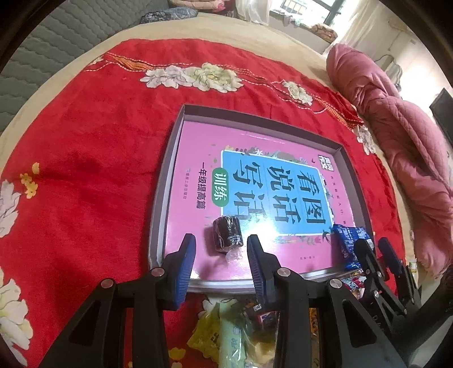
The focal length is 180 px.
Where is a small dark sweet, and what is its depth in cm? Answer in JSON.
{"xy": [227, 228], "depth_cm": 15.5}
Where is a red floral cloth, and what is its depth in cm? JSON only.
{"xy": [98, 141], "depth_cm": 17.7}
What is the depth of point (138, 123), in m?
0.21
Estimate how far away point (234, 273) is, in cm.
16.1
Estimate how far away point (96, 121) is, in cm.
19.0
